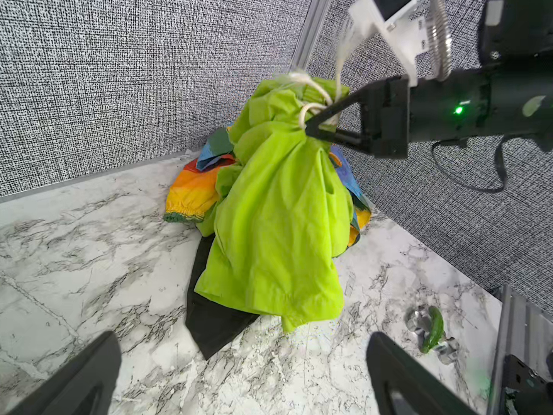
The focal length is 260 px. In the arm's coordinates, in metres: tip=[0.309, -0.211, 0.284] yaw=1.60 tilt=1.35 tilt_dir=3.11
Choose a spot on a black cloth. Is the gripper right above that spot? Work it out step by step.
Black cloth: pixel (215, 322)
Going straight down, the gripper lands: below the picture
Error right in the picture ≈ 0.030 m
Error up in the picture ≈ 0.135 m
Picture right, in the arm's axes = (cos(yaw), sin(yaw)) = (cos(1.60), sin(1.60)) = (-0.029, 1.000)
Picture up, in the arm's axes = (-sin(yaw), cos(yaw)) = (-1.000, -0.029)
Move = error right * picture right + error up * picture up = 0.030 * (-0.029, 1.000) + 0.135 * (-1.000, -0.029) = (-0.136, 0.026) m
New position = tip + move = (0.309, -0.211) + (-0.136, 0.026) = (0.173, -0.185) m
Distance to move = sqrt((-0.136)^2 + 0.026^2) = 0.138 m
Lined up (within 0.02 m)? 0.138 >= 0.02, so no
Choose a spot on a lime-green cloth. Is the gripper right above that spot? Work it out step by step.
Lime-green cloth: pixel (279, 219)
Going straight down, the gripper lands: below the picture
Error right in the picture ≈ 0.068 m
Error up in the picture ≈ 0.163 m
Picture right, in the arm's axes = (cos(yaw), sin(yaw)) = (cos(1.60), sin(1.60)) = (-0.029, 1.000)
Picture up, in the arm's axes = (-sin(yaw), cos(yaw)) = (-1.000, -0.029)
Move = error right * picture right + error up * picture up = 0.068 * (-0.029, 1.000) + 0.163 * (-1.000, -0.029) = (-0.165, 0.063) m
New position = tip + move = (0.309, -0.211) + (-0.165, 0.063) = (0.144, -0.148) m
Distance to move = sqrt((-0.165)^2 + 0.063^2) = 0.177 m
Lined up (within 0.02 m)? 0.177 >= 0.02, so no
